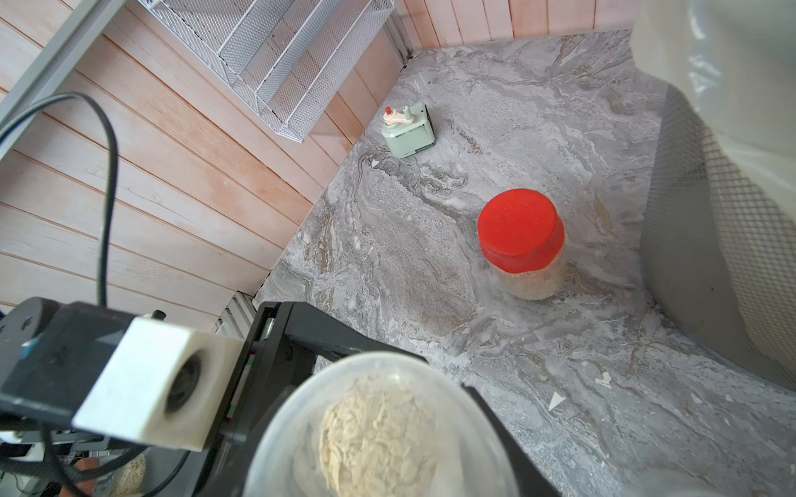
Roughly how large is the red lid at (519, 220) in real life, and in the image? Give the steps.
Actual size ≈ 7.0 cm
Edge pixels: (514, 189), (527, 270)
Size in pixels = sqrt((527 - 514)^2 + (270 - 189)^2) = 82 px
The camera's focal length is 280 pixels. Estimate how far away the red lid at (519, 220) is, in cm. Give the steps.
Distance from the camera = focal length * actual size / size in pixels = 280 * 7.0 / 82 = 23.9 cm
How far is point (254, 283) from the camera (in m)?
0.717
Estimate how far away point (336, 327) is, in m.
0.154
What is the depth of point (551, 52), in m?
0.465
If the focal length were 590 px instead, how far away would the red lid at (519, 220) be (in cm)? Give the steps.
Distance from the camera = focal length * actual size / size in pixels = 590 * 7.0 / 82 = 50.4 cm
